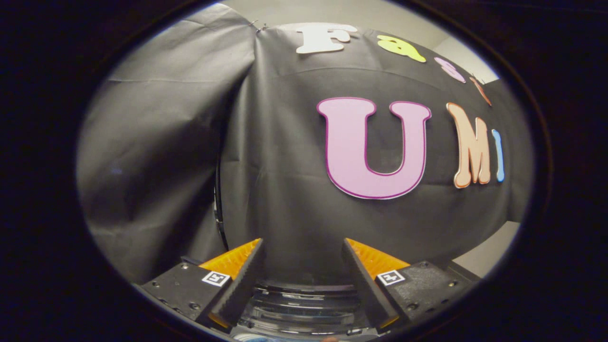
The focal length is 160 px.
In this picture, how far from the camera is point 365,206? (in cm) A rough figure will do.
Roughly 38 centimeters.
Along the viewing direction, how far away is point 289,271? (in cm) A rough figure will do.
Depth: 42 centimeters.
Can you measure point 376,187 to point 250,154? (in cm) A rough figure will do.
Around 33 centimeters, point to point.
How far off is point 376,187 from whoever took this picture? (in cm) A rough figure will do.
Looks like 37 centimeters.
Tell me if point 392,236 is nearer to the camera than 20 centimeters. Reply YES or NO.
NO
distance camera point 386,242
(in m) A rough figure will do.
About 0.36 meters from the camera.
